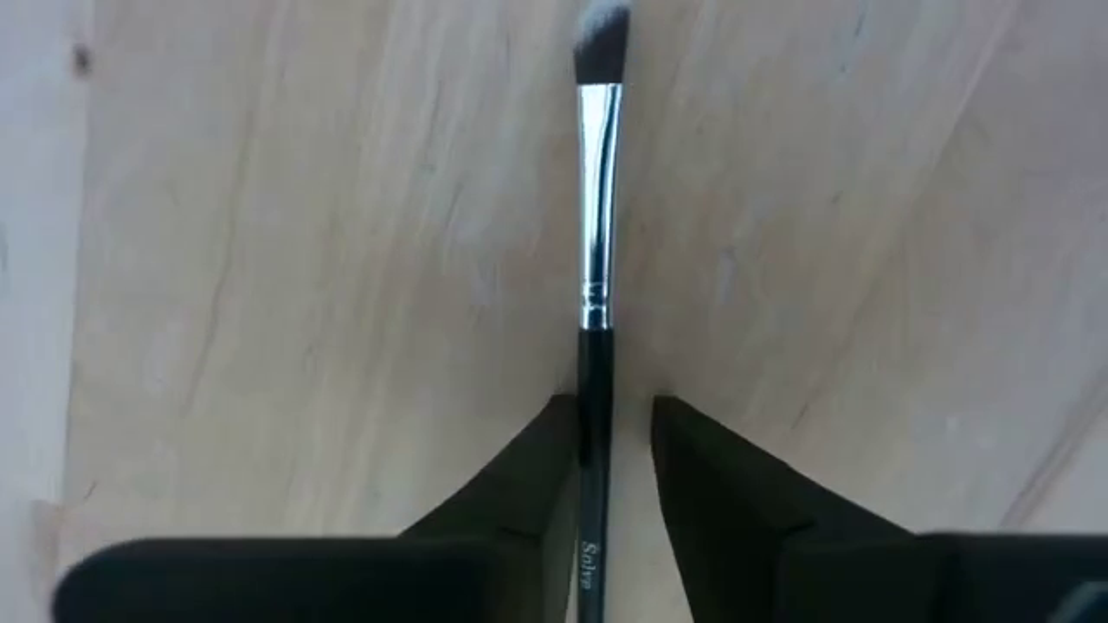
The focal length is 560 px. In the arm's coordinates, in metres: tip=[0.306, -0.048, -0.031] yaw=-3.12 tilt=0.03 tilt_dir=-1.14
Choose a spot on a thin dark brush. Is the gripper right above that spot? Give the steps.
Thin dark brush: at (596, 260)
Going straight down, the gripper lands at: (610, 414)
Gap right in the image ≈ -0.004 m
Gap up in the image ≈ 0.036 m
Image right, in the arm's axes = (cos(yaw), sin(yaw)) = (cos(-3.12), sin(-3.12)) = (-1.000, -0.022)
Image up, in the arm's axes = (-sin(yaw), cos(yaw)) = (0.022, -1.000)
Move = gap right × image right + gap up × image up = -0.004 × (-1.000, -0.022) + 0.036 × (0.022, -1.000) = (0.005, -0.036) m
Target = tip + move = (0.306, -0.048) + (0.005, -0.036) = (0.311, -0.084) m
Distance to move = √(0.005² + (-0.036)²) = 0.036 m
Lined up (within 0.02 m)? 0.036 ≥ 0.02, so no
